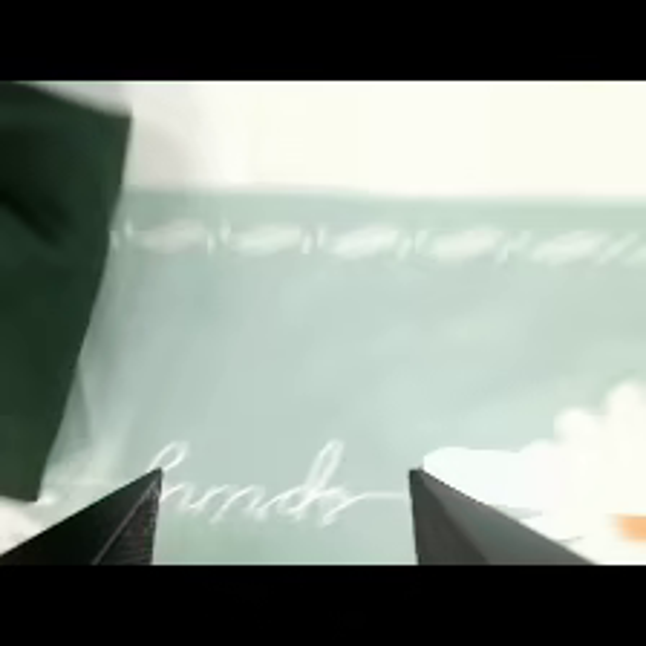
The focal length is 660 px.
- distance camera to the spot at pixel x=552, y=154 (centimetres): 22.8
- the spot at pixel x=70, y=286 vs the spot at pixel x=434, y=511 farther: spot at pixel x=70, y=286
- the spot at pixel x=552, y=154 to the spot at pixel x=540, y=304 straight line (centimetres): 5.5
